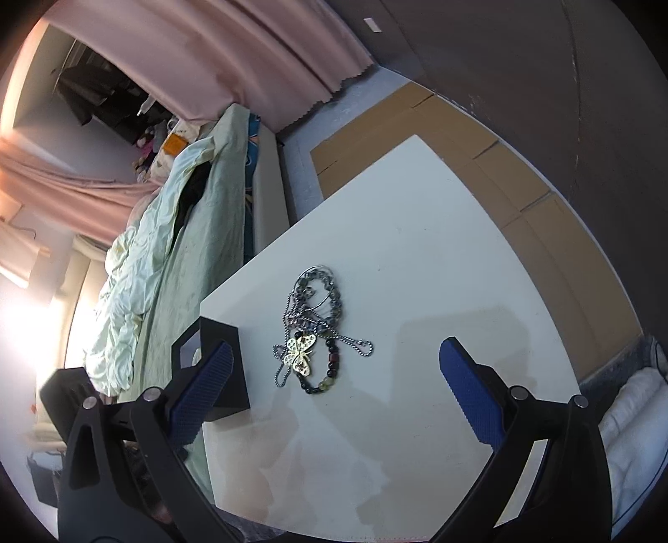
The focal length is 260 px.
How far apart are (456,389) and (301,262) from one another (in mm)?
236

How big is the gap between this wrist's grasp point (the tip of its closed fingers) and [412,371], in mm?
86

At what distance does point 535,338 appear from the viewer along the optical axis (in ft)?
0.416

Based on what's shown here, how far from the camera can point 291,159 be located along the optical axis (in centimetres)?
140.7

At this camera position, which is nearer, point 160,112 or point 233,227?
point 233,227

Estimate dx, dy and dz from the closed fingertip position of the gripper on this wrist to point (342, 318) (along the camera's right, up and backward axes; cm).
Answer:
(0.6, -1.0, -10.8)

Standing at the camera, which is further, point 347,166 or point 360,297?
point 347,166

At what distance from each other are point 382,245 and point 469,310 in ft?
0.334

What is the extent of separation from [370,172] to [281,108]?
4.777 feet

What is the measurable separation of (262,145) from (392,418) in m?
1.352

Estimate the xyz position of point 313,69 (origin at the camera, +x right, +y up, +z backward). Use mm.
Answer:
(-124, 1170, -1180)

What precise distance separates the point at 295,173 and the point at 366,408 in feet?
4.326

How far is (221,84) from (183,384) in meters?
1.657

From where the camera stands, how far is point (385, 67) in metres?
1.237

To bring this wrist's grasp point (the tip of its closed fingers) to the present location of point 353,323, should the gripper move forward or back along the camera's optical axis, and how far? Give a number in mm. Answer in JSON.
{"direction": "forward", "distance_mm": 98}

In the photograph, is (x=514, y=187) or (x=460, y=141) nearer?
(x=514, y=187)

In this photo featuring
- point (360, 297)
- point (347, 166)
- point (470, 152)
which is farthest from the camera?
point (347, 166)

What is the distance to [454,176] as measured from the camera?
0.210 metres

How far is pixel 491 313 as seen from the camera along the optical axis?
155 millimetres

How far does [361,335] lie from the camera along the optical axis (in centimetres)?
21.8

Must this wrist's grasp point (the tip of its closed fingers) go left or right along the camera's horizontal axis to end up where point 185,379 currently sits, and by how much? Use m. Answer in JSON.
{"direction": "left", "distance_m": 0.055}

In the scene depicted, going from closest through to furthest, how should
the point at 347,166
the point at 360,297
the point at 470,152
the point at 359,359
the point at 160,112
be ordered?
the point at 359,359 → the point at 360,297 → the point at 470,152 → the point at 347,166 → the point at 160,112

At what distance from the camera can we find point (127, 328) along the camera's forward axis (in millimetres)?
746

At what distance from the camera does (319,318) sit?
0.823 ft

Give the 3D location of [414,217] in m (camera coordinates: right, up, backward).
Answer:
(0.073, 0.046, -0.225)

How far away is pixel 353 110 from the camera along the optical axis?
1.228 meters

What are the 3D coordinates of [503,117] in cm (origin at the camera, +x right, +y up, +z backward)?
(50.3, 45.1, -54.2)
